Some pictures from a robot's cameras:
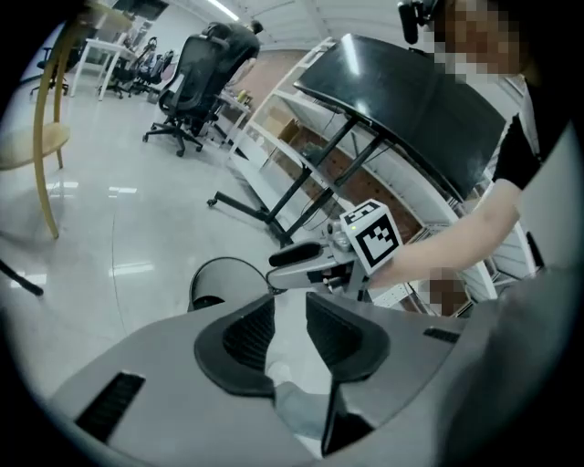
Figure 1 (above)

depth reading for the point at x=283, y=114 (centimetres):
110.7
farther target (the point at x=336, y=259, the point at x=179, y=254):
point at x=179, y=254
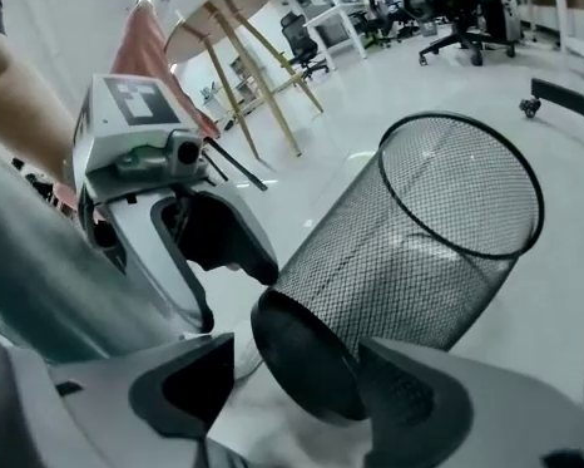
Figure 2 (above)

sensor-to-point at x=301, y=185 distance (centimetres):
65.8
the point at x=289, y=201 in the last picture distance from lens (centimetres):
64.2
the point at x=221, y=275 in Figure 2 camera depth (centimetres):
62.7
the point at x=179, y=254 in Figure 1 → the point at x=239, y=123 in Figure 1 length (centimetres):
273.3
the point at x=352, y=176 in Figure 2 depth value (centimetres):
53.2
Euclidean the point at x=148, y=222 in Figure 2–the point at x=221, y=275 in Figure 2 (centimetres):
57.5
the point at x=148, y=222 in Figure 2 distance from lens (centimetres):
9.7
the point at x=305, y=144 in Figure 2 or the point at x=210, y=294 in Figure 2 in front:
point at x=210, y=294 in Figure 2
